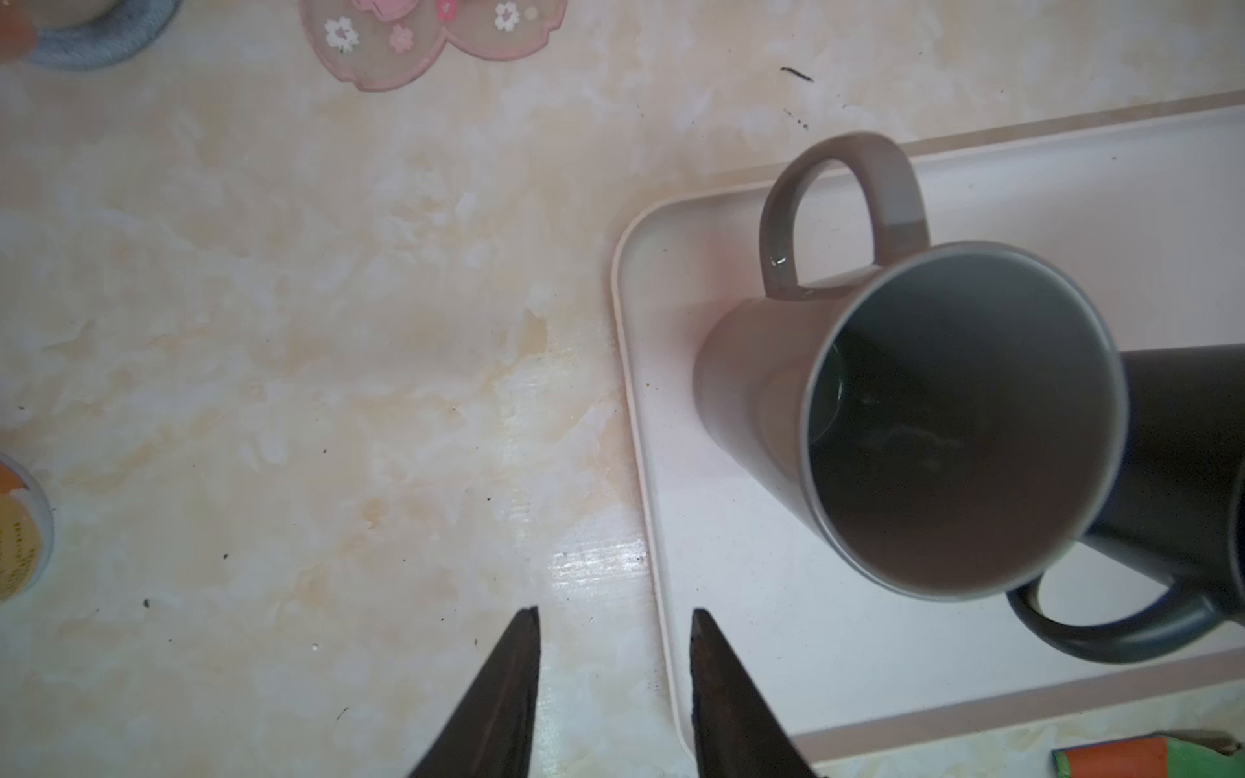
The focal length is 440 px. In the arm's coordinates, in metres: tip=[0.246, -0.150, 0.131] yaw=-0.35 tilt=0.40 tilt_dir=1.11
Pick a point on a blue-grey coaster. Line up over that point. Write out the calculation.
Blue-grey coaster: at (101, 52)
Going straight down, the gripper lands at: (603, 471)
Offset right in the picture: about -0.218 m
Offset up in the picture: about 0.178 m
Picture right, in the arm's axes = (cos(yaw), sin(yaw)) = (cos(-0.35), sin(-0.35)) = (0.939, -0.343)
Picture up, in the arm's axes = (-sin(yaw), cos(yaw)) = (0.343, 0.939)
Move = offset right * picture right + offset up * picture up = -0.218 * (0.939, -0.343) + 0.178 * (0.343, 0.939) = (-0.144, 0.242) m
Target = tip + move = (0.246, -0.150) + (-0.144, 0.242) = (0.102, 0.092) m
Distance to move = sqrt((-0.144)^2 + 0.242^2) = 0.282 m
Lined up before moving (within 0.02 m)? 0.282 >= 0.02, so no
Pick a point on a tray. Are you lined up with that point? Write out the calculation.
Tray: at (875, 668)
Going straight down, the gripper lands at: (603, 471)
Offset right in the picture: about 0.142 m
Offset up in the picture: about -0.100 m
Picture right, in the arm's axes = (cos(yaw), sin(yaw)) = (cos(-0.35), sin(-0.35)) = (0.939, -0.343)
Picture up, in the arm's axes = (-sin(yaw), cos(yaw)) = (0.343, 0.939)
Move = offset right * picture right + offset up * picture up = 0.142 * (0.939, -0.343) + (-0.100) * (0.343, 0.939) = (0.099, -0.143) m
Target = tip + move = (0.246, -0.150) + (0.099, -0.143) = (0.345, -0.293) m
Distance to move = sqrt(0.099^2 + (-0.143)^2) = 0.174 m
Lined up (within 0.02 m)? 0.174 >= 0.02, so no
